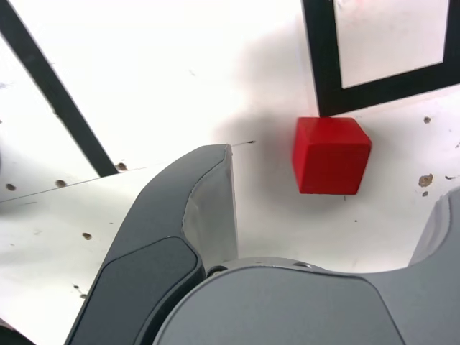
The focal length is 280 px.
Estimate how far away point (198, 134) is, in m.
0.216
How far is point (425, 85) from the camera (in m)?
0.185
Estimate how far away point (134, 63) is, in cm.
18.9
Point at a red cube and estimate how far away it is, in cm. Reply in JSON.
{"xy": [331, 145], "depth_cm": 16.8}
